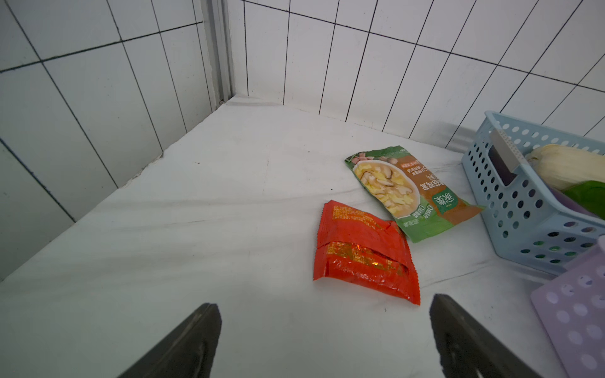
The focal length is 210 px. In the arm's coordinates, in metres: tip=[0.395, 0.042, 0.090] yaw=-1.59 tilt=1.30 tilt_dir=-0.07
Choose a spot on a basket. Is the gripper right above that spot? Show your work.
Basket: at (540, 234)
Spot straight below the gripper: (290, 354)
Offset right in the image ~ 0.226 m
Offset up in the image ~ 0.083 m
Image right, in the arm's axes = (cos(yaw), sin(yaw)) = (cos(-1.59), sin(-1.59)) = (-0.019, -1.000)
Image up, in the arm's axes = (-sin(yaw), cos(yaw)) = (1.000, -0.019)
Move = offset right * image right + offset up * image up = 0.226 * (-0.019, -1.000) + 0.083 * (1.000, -0.019) = (0.079, -0.228) m
Goal = tip + move = (0.395, 0.042) + (0.079, -0.228) = (0.474, -0.186) m
Distance to move = sqrt(0.079**2 + (-0.228)**2) = 0.241 m
Lined up (within 0.02 m)? 0.241 >= 0.02, so no
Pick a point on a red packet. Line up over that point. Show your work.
Red packet: at (362, 255)
Spot straight below the gripper: (290, 354)
Offset right in the image ~ 0.056 m
Offset up in the image ~ 0.062 m
Image right, in the arm's axes = (cos(yaw), sin(yaw)) = (cos(-1.59), sin(-1.59)) = (-0.019, -1.000)
Image up, in the arm's axes = (-sin(yaw), cos(yaw)) = (1.000, -0.019)
Move = offset right * image right + offset up * image up = 0.056 * (-0.019, -1.000) + 0.062 * (1.000, -0.019) = (0.061, -0.057) m
Goal = tip + move = (0.395, 0.042) + (0.061, -0.057) = (0.456, -0.015) m
Distance to move = sqrt(0.061**2 + (-0.057)**2) = 0.083 m
Lined up before moving (within 0.02 m)? 0.083 >= 0.02, so no
